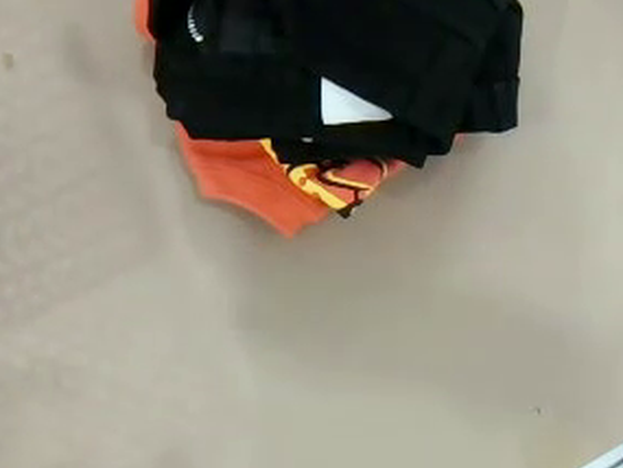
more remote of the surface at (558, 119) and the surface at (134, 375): the surface at (558, 119)
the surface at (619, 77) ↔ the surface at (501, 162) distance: 0.128m
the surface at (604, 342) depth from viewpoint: 0.529m
